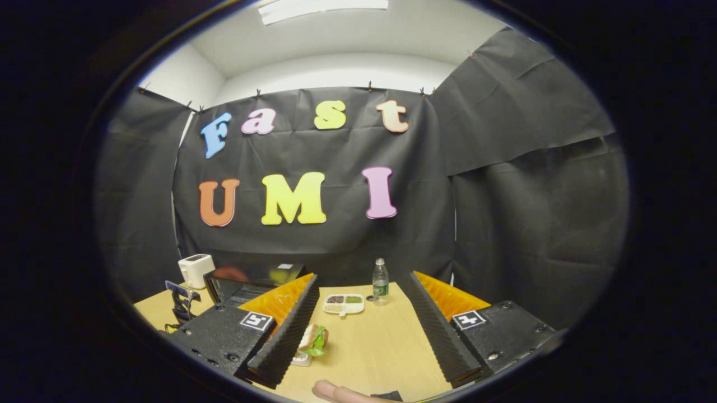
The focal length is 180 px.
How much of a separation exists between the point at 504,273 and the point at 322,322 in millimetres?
787

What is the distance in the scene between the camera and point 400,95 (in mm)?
1069

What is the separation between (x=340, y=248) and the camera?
2.971 ft

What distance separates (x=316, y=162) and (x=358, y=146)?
0.26 meters

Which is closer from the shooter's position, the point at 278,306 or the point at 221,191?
the point at 278,306

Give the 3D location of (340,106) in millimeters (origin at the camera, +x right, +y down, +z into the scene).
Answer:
(-127, -735, 1011)

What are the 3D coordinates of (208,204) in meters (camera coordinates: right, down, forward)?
(-0.883, -0.004, 0.768)

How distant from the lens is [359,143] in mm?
984

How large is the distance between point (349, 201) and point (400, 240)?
368 millimetres

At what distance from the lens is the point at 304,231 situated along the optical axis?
2.935 ft

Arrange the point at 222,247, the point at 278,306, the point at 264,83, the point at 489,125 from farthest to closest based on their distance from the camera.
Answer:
the point at 264,83 > the point at 222,247 > the point at 489,125 > the point at 278,306

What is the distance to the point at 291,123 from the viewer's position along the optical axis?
3.131 feet

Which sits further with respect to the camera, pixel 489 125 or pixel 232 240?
pixel 232 240

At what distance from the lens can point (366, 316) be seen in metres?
0.53

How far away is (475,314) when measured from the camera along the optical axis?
6.2 cm

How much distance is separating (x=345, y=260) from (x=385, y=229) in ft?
0.93

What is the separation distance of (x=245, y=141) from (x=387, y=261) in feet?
3.81

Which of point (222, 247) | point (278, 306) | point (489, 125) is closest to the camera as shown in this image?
point (278, 306)

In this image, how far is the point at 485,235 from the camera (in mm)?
717

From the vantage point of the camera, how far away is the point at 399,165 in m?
0.97

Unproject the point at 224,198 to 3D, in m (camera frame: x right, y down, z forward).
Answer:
(-0.772, -0.044, 0.816)

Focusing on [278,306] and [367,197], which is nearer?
[278,306]

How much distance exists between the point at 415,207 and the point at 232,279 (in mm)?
948
